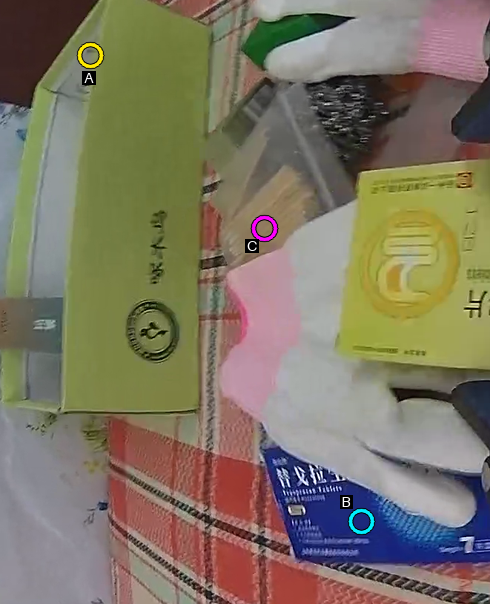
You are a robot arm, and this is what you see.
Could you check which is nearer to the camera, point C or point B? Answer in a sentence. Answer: Weighing point C against point B for camera distance, the nearer is point B.
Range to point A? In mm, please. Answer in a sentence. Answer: Point A sits 404 millimetres from the camera.
